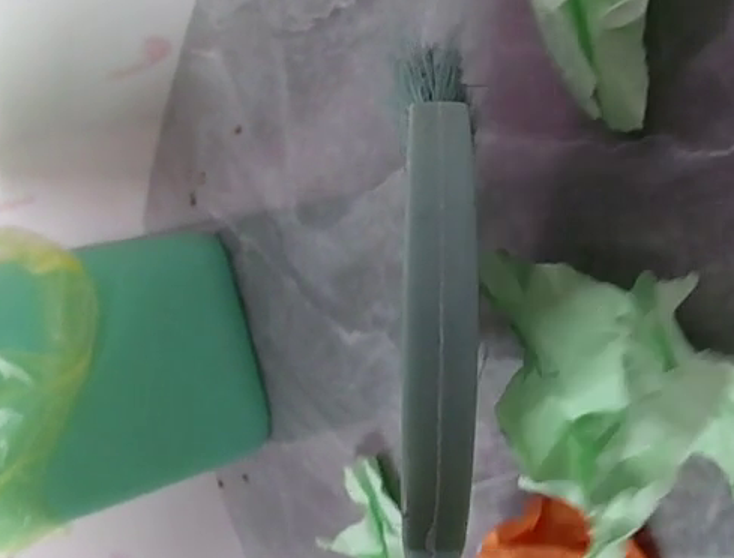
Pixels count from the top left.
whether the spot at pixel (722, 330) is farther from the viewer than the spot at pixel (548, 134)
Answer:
no
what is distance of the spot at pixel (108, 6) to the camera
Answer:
411 millimeters
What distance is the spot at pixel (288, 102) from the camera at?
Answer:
321 millimeters
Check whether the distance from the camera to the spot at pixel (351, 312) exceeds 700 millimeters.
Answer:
no
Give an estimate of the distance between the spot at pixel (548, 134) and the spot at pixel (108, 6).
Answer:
380 millimeters
